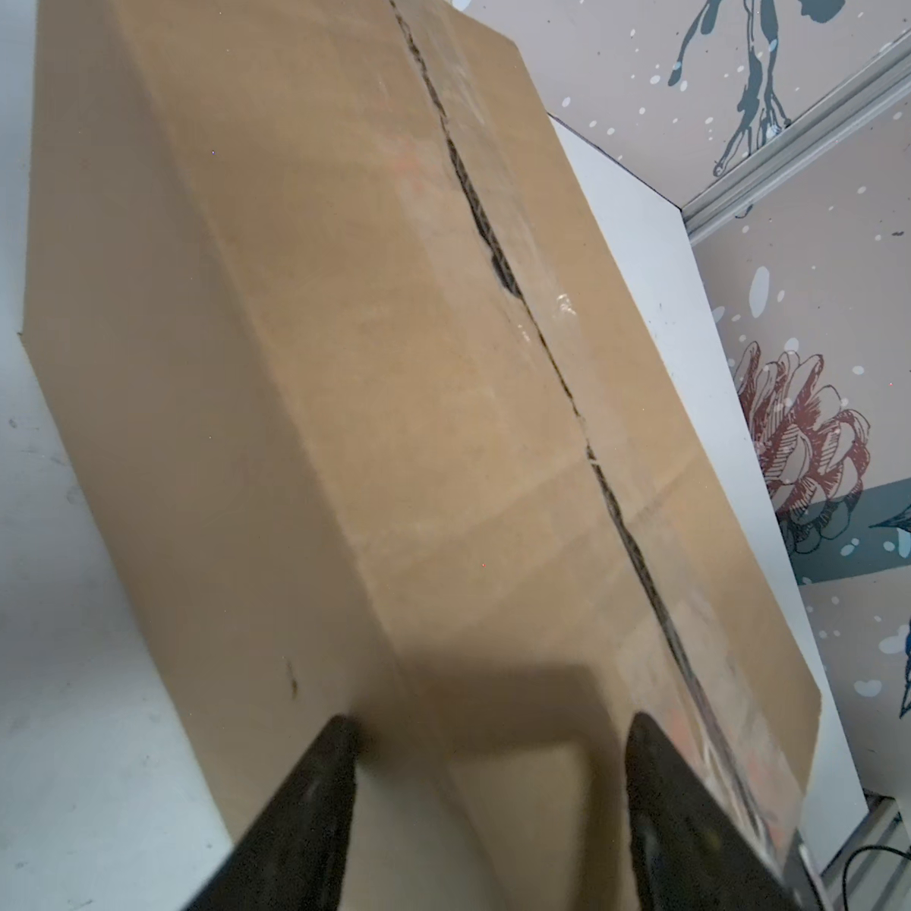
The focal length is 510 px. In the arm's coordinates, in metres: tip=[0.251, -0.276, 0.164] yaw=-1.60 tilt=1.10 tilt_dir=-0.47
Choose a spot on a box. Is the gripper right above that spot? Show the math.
Box: pixel (413, 514)
Spot straight below the gripper: (484, 739)
Error right in the image ≈ -0.023 m
Error up in the image ≈ 0.033 m
Image right, in the arm's axes = (cos(yaw), sin(yaw)) = (cos(-1.60), sin(-1.60)) = (-0.029, -1.000)
Image up, in the arm's axes = (-sin(yaw), cos(yaw)) = (1.000, -0.029)
Move = error right × image right + error up × image up = -0.023 × (-0.029, -1.000) + 0.033 × (1.000, -0.029) = (0.034, 0.022) m
Target = tip + move = (0.251, -0.276) + (0.034, 0.022) = (0.285, -0.254) m
Length of the move = √(0.034² + 0.022²) = 0.040 m
Lined up (within 0.02 m)? 0.040 ≥ 0.02, so no
